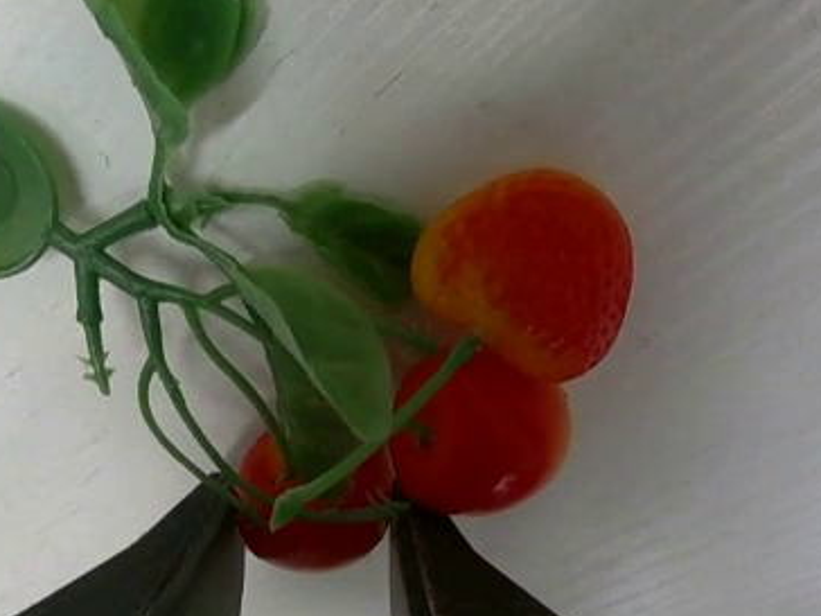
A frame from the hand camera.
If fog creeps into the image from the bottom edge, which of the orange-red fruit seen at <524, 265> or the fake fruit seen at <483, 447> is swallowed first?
the fake fruit

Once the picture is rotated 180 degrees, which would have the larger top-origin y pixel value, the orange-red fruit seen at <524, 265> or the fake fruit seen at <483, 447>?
the orange-red fruit

